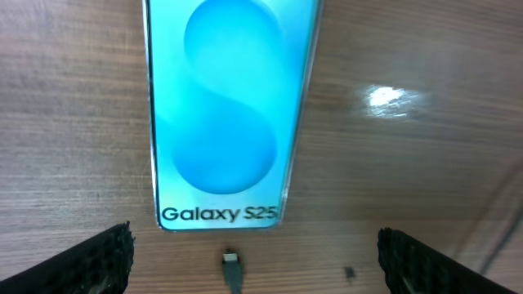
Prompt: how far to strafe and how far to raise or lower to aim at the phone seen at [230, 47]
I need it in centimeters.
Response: 1.3 centimeters left, 6.1 centimeters up.

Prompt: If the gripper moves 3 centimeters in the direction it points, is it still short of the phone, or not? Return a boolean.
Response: True

